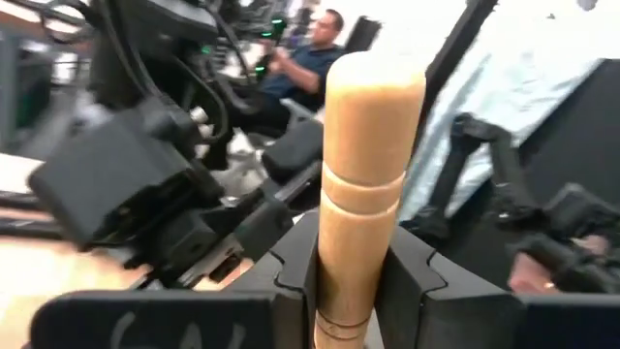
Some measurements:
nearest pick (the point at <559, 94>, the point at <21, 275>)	the point at <21, 275>
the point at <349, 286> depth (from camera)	7.8 cm
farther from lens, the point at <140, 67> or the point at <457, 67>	the point at <457, 67>
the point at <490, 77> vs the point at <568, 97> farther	the point at <490, 77>
